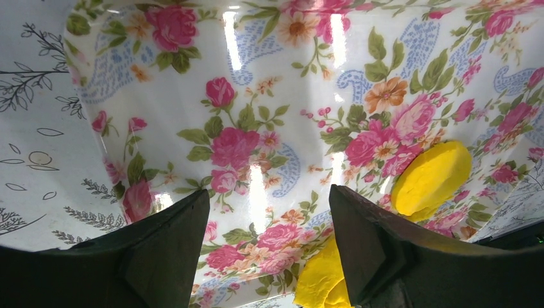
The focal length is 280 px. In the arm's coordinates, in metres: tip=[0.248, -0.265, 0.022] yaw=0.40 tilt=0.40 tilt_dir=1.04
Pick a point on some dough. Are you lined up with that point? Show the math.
Dough: at (324, 280)
Where the gripper would land: (263, 179)
Offset right in the picture ≈ 0.042 m
Offset up in the picture ≈ -0.103 m
Picture right, in the arm's axes = (cos(yaw), sin(yaw)) = (cos(0.40), sin(0.40)) = (0.921, 0.389)
Picture up, in the arm's axes = (-sin(yaw), cos(yaw)) = (-0.389, 0.921)
Move = offset right × picture right + offset up × picture up = 0.042 × (0.921, 0.389) + (-0.103) × (-0.389, 0.921) = (0.079, -0.079) m
New position = tip + move = (0.248, -0.265) + (0.079, -0.079) = (0.327, -0.344) m
Length of the move = √(0.079² + (-0.079)²) = 0.112 m
Lined up (within 0.02 m)? 0.112 ≥ 0.02, so no
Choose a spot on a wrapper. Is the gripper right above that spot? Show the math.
Wrapper: at (432, 177)
Where the gripper would land: (263, 179)
Offset right in the picture ≈ 0.119 m
Offset up in the picture ≈ -0.022 m
Picture right, in the arm's axes = (cos(yaw), sin(yaw)) = (cos(0.40), sin(0.40)) = (0.921, 0.389)
Picture up, in the arm's axes = (-sin(yaw), cos(yaw)) = (-0.389, 0.921)
Move = offset right × picture right + offset up × picture up = 0.119 × (0.921, 0.389) + (-0.022) × (-0.389, 0.921) = (0.118, 0.026) m
New position = tip + move = (0.248, -0.265) + (0.118, 0.026) = (0.366, -0.239) m
Length of the move = √(0.118² + 0.026²) = 0.121 m
Lined up (within 0.02 m)? 0.121 ≥ 0.02, so no
